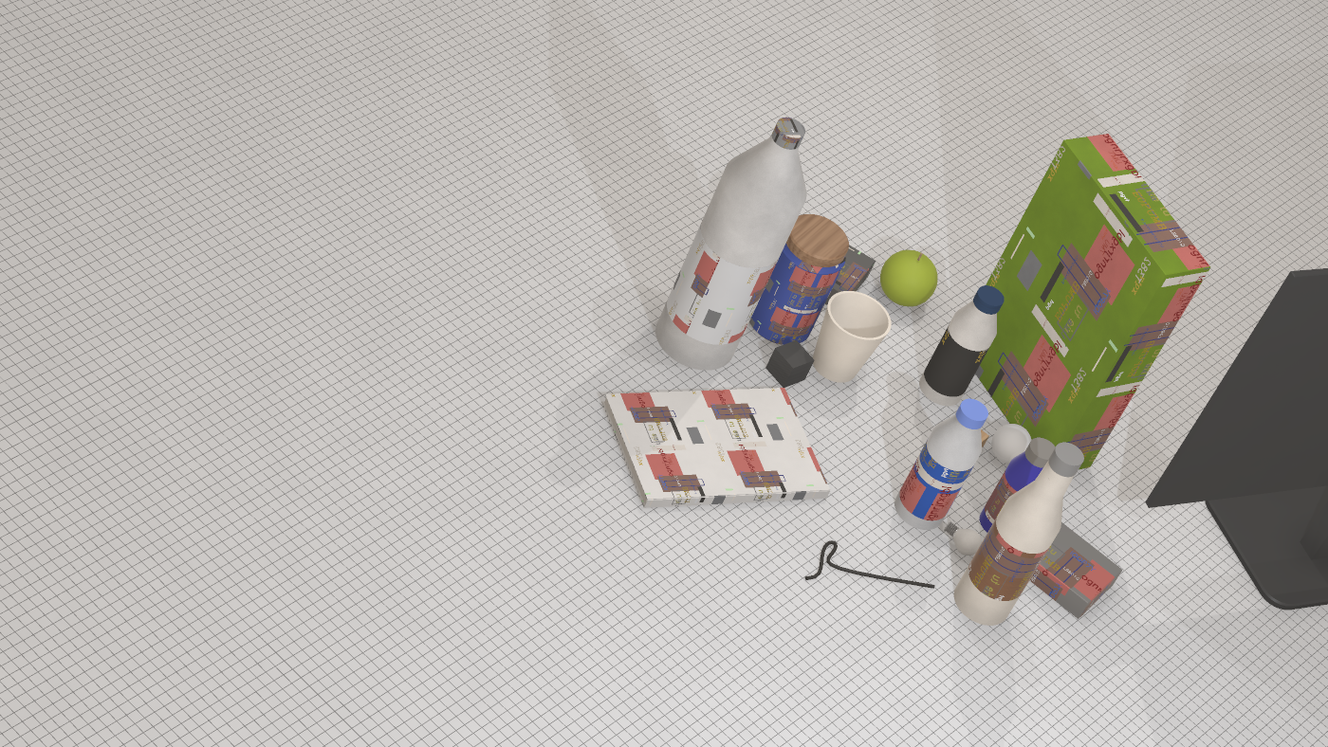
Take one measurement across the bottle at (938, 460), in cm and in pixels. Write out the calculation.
Real size ≈ 5.4 cm
Edges: (921, 450), (967, 476)
Apparent size = √((967 − 921)² + (476 − 450)²) = 53 px
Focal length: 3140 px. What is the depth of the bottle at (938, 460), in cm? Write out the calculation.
Distance = focal length × real size ÷ apparent size = 3140 × 5.4 ÷ 53 = 319.9 cm
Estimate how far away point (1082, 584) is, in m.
3.220
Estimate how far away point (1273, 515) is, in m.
3.411
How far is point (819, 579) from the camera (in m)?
3.148
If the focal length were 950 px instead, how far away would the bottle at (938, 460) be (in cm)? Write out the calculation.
Distance = focal length × real size ÷ apparent size = 950 × 5.4 ÷ 53 = 96.8 cm
